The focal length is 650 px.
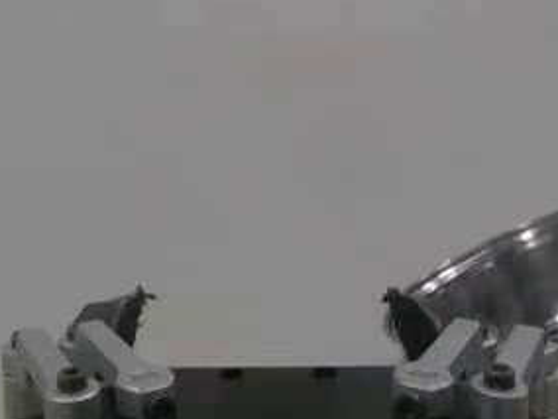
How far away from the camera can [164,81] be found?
0.64 m

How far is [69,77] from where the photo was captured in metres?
0.62

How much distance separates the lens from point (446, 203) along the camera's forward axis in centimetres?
68.6

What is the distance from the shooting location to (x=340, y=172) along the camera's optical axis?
0.67 meters

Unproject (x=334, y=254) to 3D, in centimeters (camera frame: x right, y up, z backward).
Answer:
(5.6, -4.5, -67.3)

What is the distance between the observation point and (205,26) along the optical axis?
2.097 ft

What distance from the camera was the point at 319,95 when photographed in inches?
26.01

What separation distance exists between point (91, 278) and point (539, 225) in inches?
16.22

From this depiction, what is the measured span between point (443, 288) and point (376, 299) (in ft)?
0.69

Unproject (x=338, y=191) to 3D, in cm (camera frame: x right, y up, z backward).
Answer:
(6.0, 1.9, -67.0)

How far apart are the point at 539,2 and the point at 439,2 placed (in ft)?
0.36

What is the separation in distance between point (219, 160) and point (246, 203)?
5.2cm

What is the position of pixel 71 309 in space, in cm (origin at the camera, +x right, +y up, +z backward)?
(-20.8, -10.0, -64.4)

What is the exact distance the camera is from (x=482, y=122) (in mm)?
686

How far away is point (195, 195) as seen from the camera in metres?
0.65

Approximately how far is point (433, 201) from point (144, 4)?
35.7 cm

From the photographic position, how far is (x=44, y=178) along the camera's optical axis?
24.69 inches

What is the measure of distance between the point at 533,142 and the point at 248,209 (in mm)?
309
